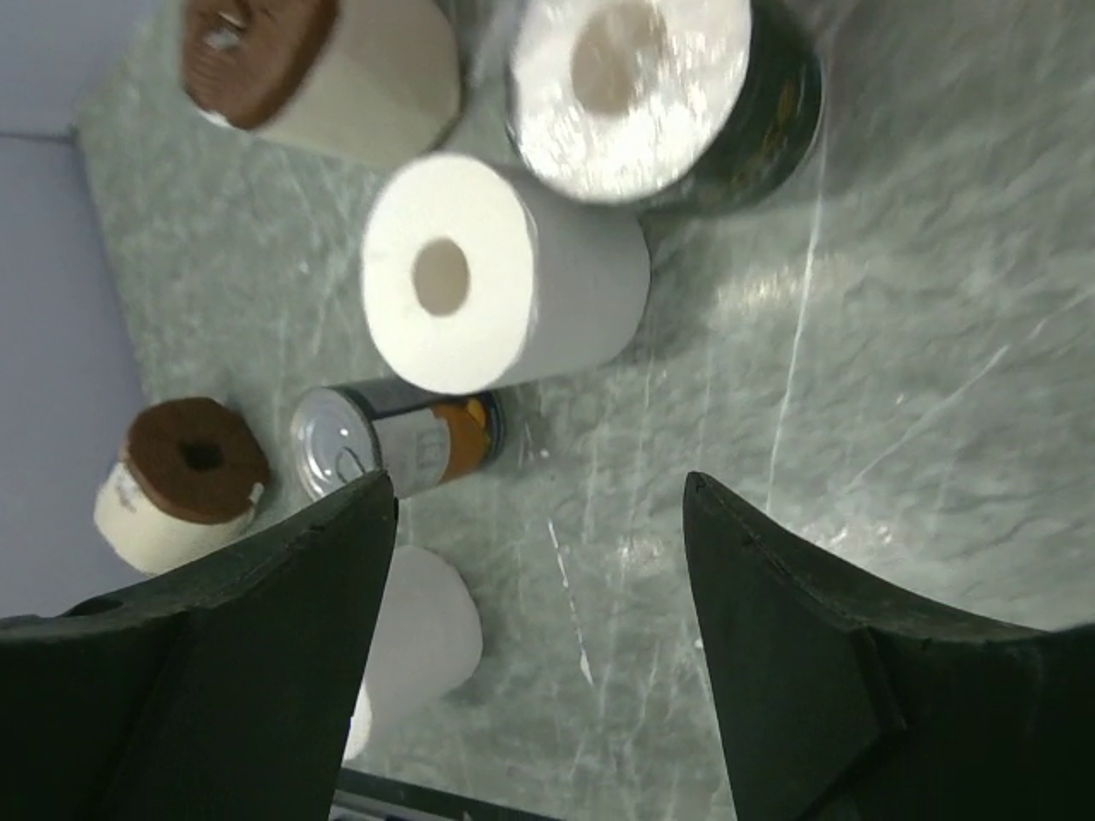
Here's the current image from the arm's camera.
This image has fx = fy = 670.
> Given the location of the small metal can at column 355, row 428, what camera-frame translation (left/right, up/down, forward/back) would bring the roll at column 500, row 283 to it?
Left by 3.2 inches / down by 2.5 inches / forward by 2.5 inches.
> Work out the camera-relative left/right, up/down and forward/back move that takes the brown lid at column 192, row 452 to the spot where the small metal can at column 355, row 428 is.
Right by 8.0 inches / up by 1.1 inches / back by 8.3 inches.
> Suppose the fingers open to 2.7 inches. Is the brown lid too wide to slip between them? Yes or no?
Yes.
